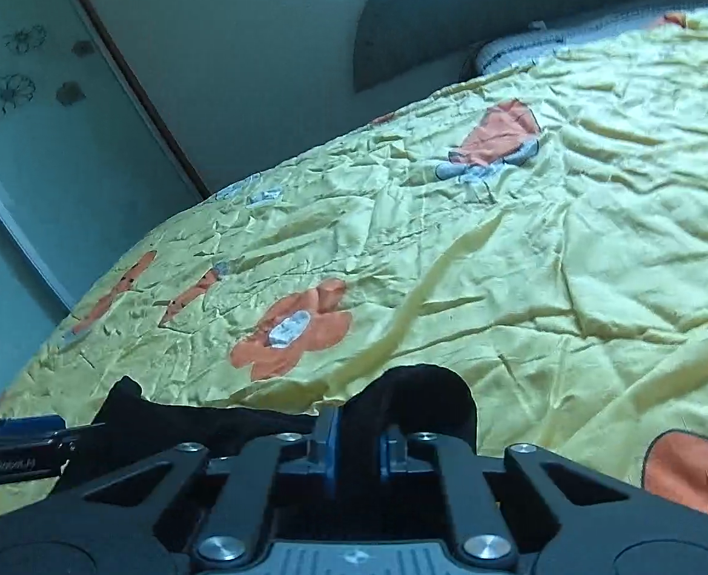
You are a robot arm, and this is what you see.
- How far apart, point to point, are the surface at 409,305 and the bedspread at 604,243? Use a full sentence.
- The direct distance between the surface at 409,305 and the bedspread at 604,243 works out to 11.5 centimetres.
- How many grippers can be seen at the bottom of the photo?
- There is one gripper.
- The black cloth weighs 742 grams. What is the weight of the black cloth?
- 742 grams
- camera to the surface at 368,311 distance pls
Use a full sentence.
- From the viewpoint of this photo, the surface at 368,311 is 27.5 centimetres away.
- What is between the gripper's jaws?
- Some black fabric
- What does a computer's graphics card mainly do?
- It produces the images that are shown on the screen.
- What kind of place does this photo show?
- A bedroom, over a bed
